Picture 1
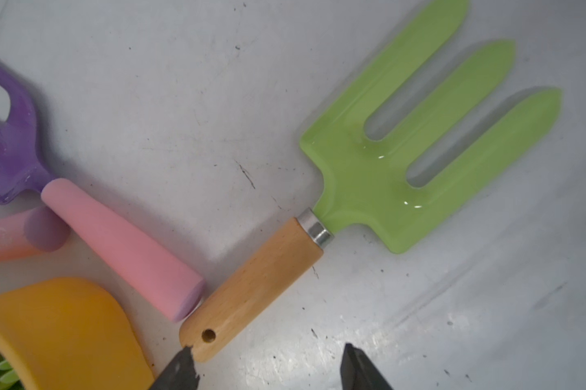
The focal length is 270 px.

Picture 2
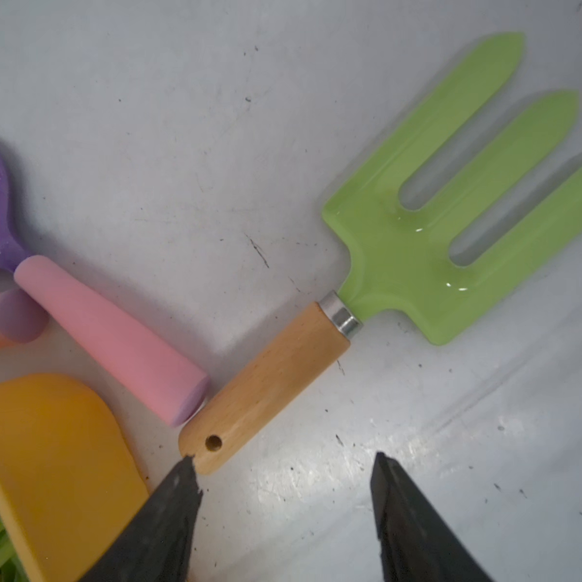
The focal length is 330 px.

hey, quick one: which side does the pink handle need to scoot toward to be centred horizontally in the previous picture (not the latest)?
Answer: right
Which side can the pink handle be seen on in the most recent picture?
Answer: left
